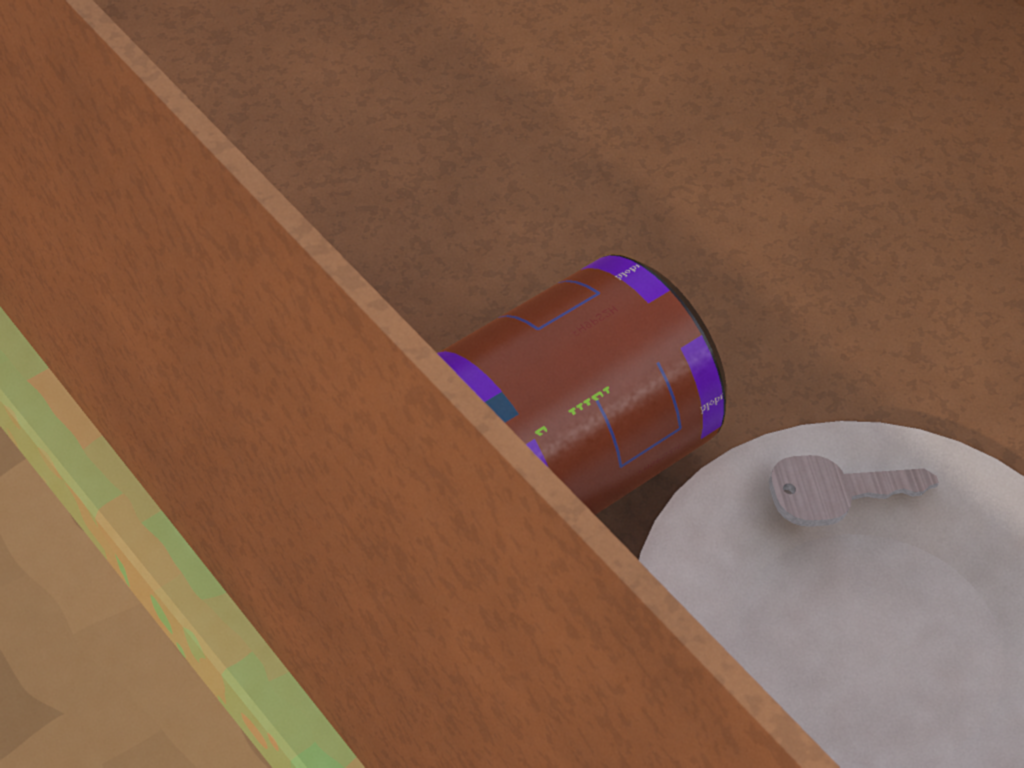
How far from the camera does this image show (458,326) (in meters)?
0.611

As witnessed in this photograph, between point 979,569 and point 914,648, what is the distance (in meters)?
0.034

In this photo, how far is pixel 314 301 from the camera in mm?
347

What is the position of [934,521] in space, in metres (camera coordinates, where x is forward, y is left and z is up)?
(0.549, -0.129, -0.042)

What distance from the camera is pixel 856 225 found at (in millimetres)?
640

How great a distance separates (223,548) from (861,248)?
25.4 cm

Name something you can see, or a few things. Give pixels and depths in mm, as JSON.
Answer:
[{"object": "key", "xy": [835, 488], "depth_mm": 541}]

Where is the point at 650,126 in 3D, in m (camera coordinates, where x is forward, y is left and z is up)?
(0.673, -0.052, 0.096)

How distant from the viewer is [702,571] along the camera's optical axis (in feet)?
1.754

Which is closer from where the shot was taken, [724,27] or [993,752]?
[993,752]

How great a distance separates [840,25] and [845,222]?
108 millimetres

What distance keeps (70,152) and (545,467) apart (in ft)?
0.630

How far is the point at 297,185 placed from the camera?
65.4 centimetres

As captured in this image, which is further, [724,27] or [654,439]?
[724,27]

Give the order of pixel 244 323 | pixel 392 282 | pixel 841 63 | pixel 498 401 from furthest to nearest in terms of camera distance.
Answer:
pixel 841 63, pixel 392 282, pixel 498 401, pixel 244 323

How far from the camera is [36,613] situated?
1496 millimetres

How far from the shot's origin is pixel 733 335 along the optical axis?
0.608m

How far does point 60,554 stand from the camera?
1.532 meters
